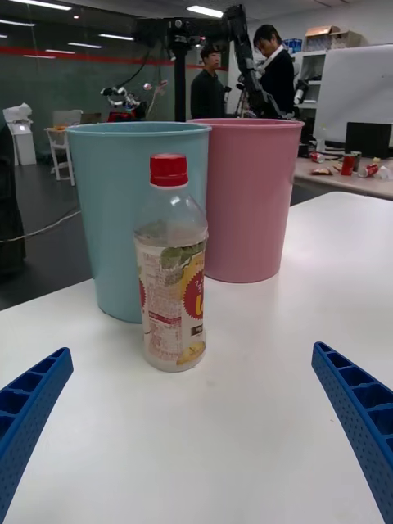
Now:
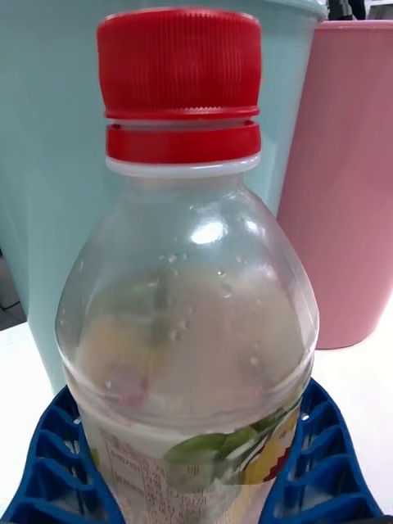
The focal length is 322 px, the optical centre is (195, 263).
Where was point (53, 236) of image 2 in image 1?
[121, 209]
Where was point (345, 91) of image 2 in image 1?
[229, 150]
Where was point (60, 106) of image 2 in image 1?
[129, 166]
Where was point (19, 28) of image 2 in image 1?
[120, 147]
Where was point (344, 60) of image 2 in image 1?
[226, 138]
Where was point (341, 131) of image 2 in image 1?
[230, 166]
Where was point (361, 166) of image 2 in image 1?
[242, 181]
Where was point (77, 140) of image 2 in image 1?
[133, 175]
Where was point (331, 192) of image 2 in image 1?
[232, 194]
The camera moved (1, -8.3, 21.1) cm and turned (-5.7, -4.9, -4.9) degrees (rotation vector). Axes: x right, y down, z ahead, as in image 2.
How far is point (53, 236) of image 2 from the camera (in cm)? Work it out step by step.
In image 1: (121, 209)
Lens distortion: small
Corrected for the turn = (121, 209) rotated by (5.7, 4.9, 4.9) degrees = (154, 171)
Shift in x = 154 - 53 = 101 px
Pixels from centre = 154 - 195 = -41 px
Depth = (focal length * move right - pixels from centre * move ahead) / shift = (322 * 1 - (-41) * 21.1) / 101 = (322 - (-865.1)) / 101 = 1187.1 / 101 = 11.8 cm
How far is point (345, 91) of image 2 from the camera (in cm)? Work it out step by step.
In image 1: (229, 150)
Lens distortion: small
Corrected for the turn = (229, 150) rotated by (5.7, 4.9, 4.9) degrees = (271, 115)
Shift in x = 271 - 345 = -74 px
Pixels from centre = 271 - 195 = 76 px
Depth = (focal length * move right - pixels from centre * move ahead) / shift = (322 * 1 - 76 * 21.1) / (-74) = (322 - 1603.6) / (-74) = -1281.6 / (-74) = 17.3 cm
